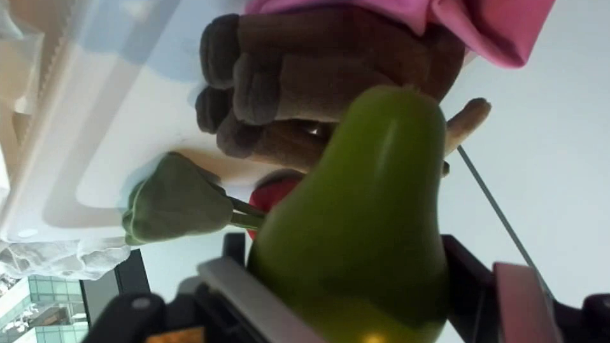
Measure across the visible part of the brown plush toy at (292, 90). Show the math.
Actual span ~ 13.5 cm
Endpoints: (197, 99), (455, 77)
Span in pixels = sqrt((455 - 197)**2 + (99 - 77)**2) = 259 px
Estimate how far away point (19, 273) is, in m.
0.71
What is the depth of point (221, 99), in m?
0.26
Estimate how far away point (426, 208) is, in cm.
13.4
